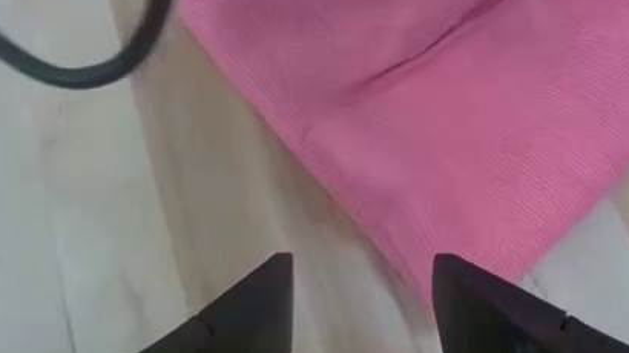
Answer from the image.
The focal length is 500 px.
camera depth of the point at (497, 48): 8.8 in
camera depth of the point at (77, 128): 8.5 in
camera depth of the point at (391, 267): 7.6 in
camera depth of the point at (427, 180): 7.8 in
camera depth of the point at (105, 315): 7.4 in
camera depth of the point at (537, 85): 8.4 in
